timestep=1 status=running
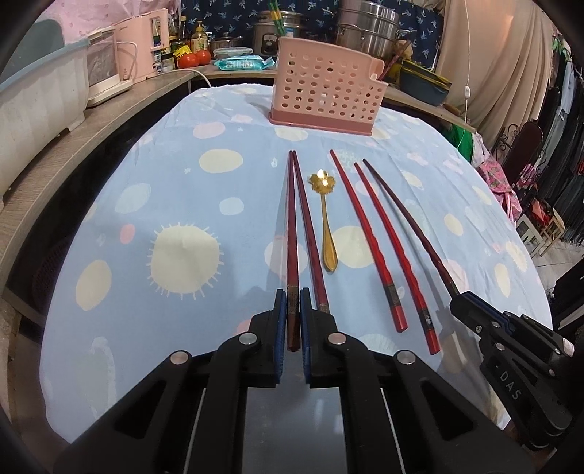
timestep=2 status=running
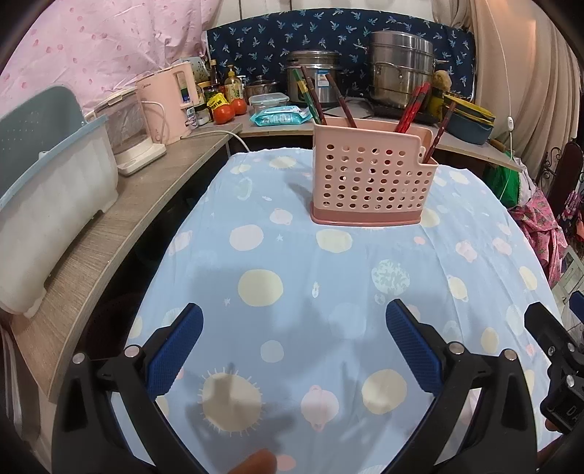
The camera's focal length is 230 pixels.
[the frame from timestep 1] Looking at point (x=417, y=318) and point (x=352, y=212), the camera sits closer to point (x=417, y=318).
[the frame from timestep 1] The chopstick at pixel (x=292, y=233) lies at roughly 193 millimeters from the camera.
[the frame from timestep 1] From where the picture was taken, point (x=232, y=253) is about 173 millimeters away.
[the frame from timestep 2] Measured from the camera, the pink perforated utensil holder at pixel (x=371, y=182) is 282 millimeters away.
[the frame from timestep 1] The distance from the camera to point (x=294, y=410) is 108 millimeters.
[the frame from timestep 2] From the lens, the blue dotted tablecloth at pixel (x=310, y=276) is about 266 millimeters away.
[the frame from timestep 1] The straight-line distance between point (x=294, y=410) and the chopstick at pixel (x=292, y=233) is 139 millimeters.
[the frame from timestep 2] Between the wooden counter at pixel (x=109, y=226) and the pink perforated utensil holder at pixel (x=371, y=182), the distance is 429 millimeters.
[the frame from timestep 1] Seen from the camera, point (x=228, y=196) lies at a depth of 212 millimeters.
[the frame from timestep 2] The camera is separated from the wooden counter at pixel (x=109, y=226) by 295 millimeters.
